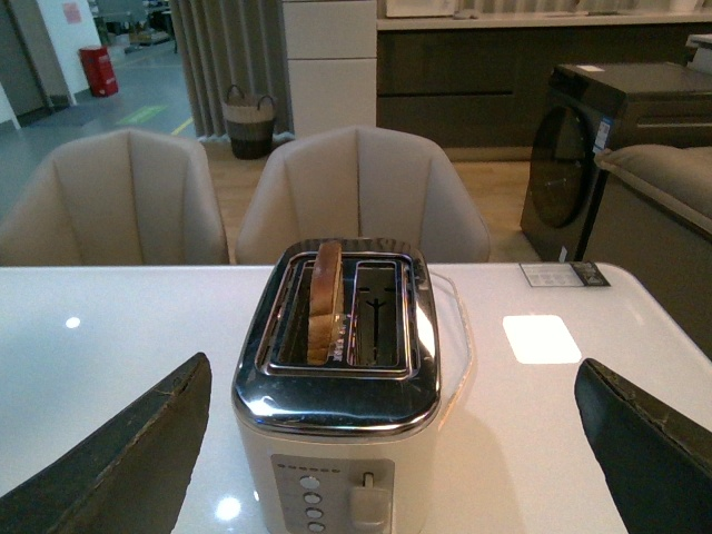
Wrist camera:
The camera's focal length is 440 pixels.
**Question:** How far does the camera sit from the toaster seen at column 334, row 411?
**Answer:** Close to 288 millimeters.

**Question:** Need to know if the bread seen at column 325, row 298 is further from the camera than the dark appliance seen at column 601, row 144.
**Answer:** no

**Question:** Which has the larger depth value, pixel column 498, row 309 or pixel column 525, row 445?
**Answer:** Pixel column 498, row 309 is further.

